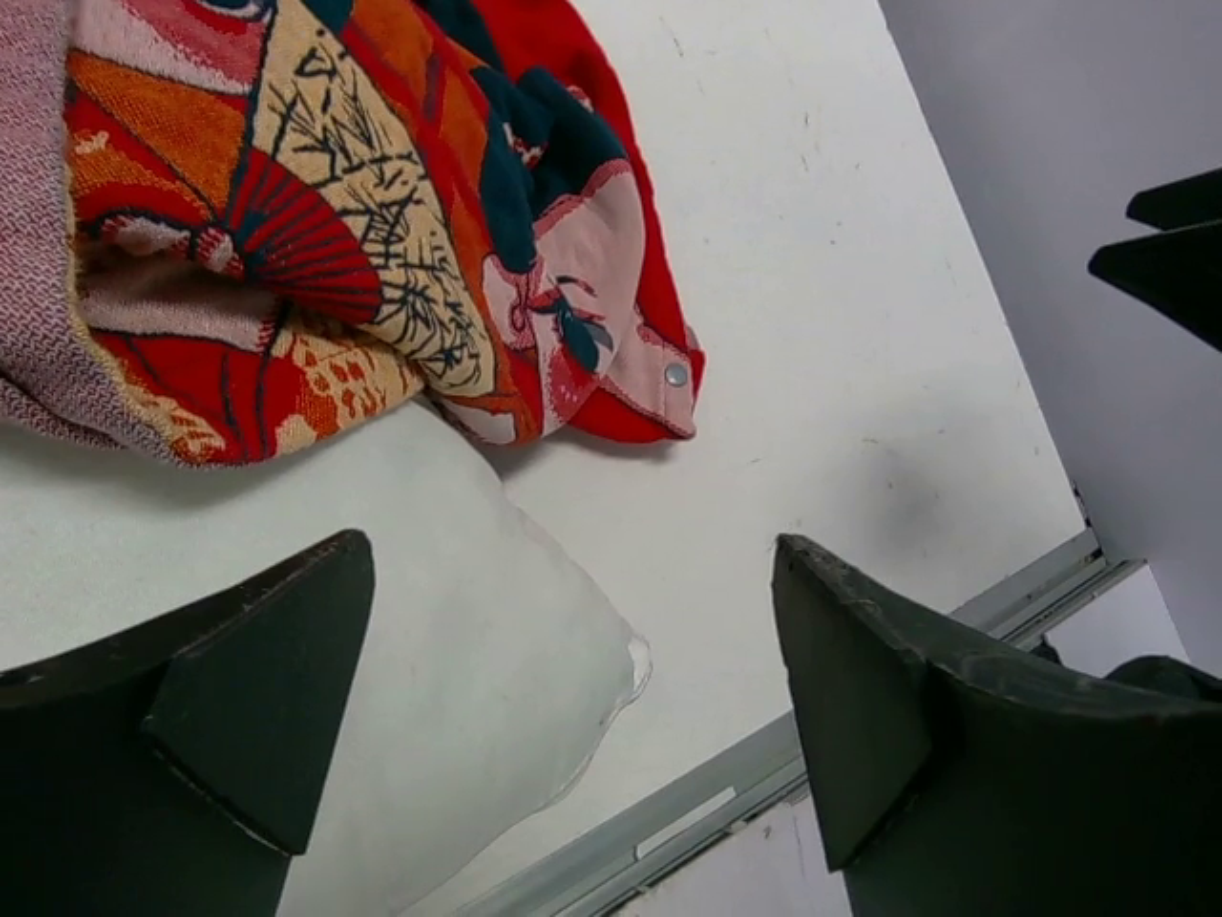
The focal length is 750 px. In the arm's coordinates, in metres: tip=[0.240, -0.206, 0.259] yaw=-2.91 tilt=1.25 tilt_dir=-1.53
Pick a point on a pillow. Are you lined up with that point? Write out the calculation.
Pillow: at (430, 633)
Going straight down, the gripper lands at: (422, 605)
Error right in the picture: about 0.004 m
Error up in the picture: about -0.007 m
Picture right, in the arm's axes = (cos(yaw), sin(yaw)) = (cos(-2.91), sin(-2.91)) = (-0.973, -0.230)
Picture up, in the arm's axes = (-sin(yaw), cos(yaw)) = (0.230, -0.973)
Move = error right * picture right + error up * picture up = 0.004 * (-0.973, -0.230) + (-0.007) * (0.230, -0.973) = (-0.006, 0.006) m
Target = tip + move = (0.240, -0.206) + (-0.006, 0.006) = (0.234, -0.200) m
Length of the move = sqrt((-0.006)^2 + 0.006^2) = 0.008 m
Lined up (within 0.02 m)? 0.008 < 0.02, so yes
